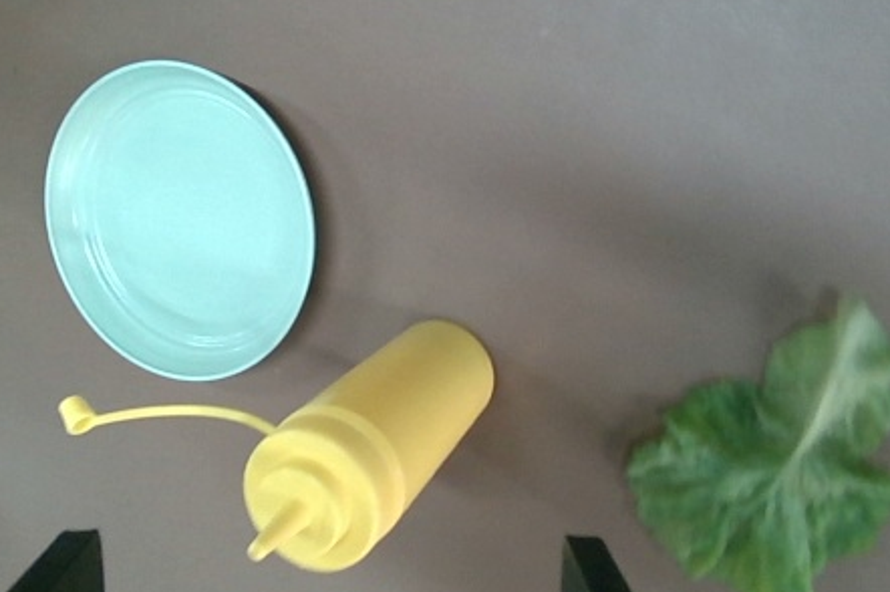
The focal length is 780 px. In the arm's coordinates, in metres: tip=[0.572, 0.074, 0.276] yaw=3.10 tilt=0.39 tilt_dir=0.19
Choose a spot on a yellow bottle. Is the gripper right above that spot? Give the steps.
Yellow bottle: pixel (335, 474)
Going straight down, the gripper lands at: (562, 280)
Gap right in the picture: about -0.062 m
Gap up in the picture: about -0.050 m
Picture right, in the arm's axes = (cos(yaw), sin(yaw)) = (cos(3.10), sin(3.10)) = (-0.999, 0.042)
Picture up, in the arm's axes = (-sin(yaw), cos(yaw)) = (-0.042, -0.999)
Move = gap right * picture right + gap up * picture up = -0.062 * (-0.999, 0.042) + (-0.050) * (-0.042, -0.999) = (0.064, 0.047) m
New position = tip + move = (0.572, 0.074) + (0.064, 0.047) = (0.636, 0.121) m
Distance to move = sqrt(0.064^2 + 0.047^2) = 0.079 m
Lined up (within 0.02 m)? 0.079 >= 0.02, so no
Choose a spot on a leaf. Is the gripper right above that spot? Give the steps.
Leaf: pixel (760, 488)
Going straight down, the gripper lands at: (562, 280)
Gap right in the picture: about 0.104 m
Gap up in the picture: about -0.097 m
Picture right, in the arm's axes = (cos(yaw), sin(yaw)) = (cos(3.10), sin(3.10)) = (-0.999, 0.042)
Picture up, in the arm's axes = (-sin(yaw), cos(yaw)) = (-0.042, -0.999)
Move = gap right * picture right + gap up * picture up = 0.104 * (-0.999, 0.042) + (-0.097) * (-0.042, -0.999) = (-0.100, 0.101) m
New position = tip + move = (0.572, 0.074) + (-0.100, 0.101) = (0.472, 0.175) m
Distance to move = sqrt((-0.100)^2 + 0.101^2) = 0.142 m
Lined up (within 0.02 m)? 0.142 >= 0.02, so no
